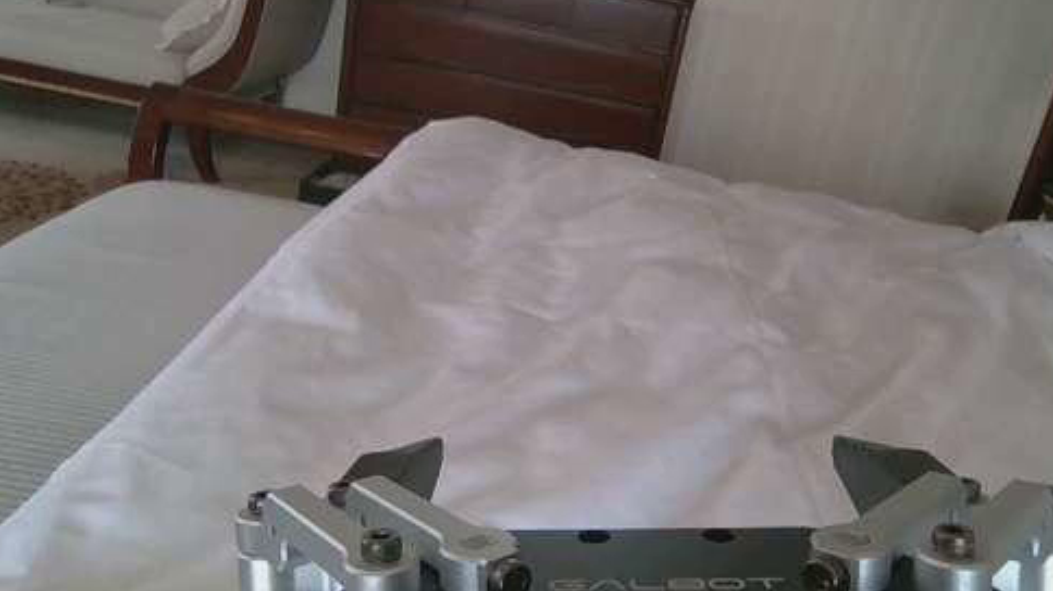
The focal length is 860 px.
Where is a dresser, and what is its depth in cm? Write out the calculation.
Position in the image: (514, 31)
Edges: (347, 19), (680, 60)
Size in the image = √((680 - 347)² + (60 - 19)²) = 336 px
True size ≈ 114.3 cm
Depth = focal length · true size / size in the image = 860 · 114.3 / 336 = 292.6 cm
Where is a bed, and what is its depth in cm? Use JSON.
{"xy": [612, 316], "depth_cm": 86.5}
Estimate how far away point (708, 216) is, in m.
1.259
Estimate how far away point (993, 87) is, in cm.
347.9
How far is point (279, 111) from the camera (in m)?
1.561
